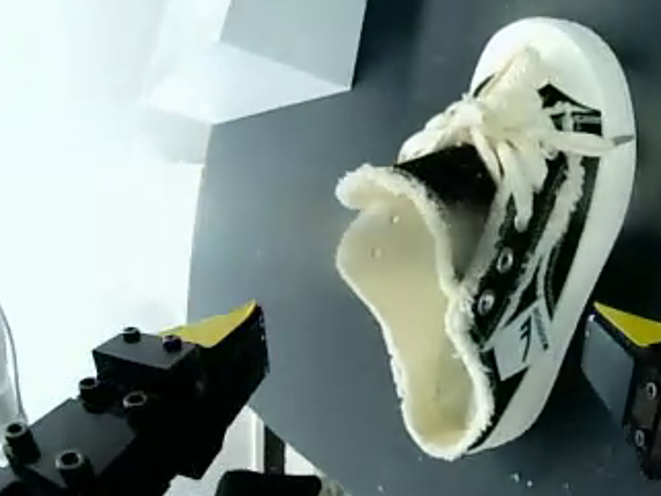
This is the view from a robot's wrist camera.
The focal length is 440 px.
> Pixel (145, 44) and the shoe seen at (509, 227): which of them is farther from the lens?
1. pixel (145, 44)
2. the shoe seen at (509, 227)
1
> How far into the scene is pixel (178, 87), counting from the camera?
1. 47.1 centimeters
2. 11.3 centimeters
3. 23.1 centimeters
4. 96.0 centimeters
1
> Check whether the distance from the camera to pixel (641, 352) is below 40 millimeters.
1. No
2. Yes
1
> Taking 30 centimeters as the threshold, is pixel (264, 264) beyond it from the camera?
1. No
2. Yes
2
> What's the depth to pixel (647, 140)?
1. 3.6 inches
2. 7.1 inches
2
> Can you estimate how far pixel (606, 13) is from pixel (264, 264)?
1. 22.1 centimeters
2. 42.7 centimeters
2
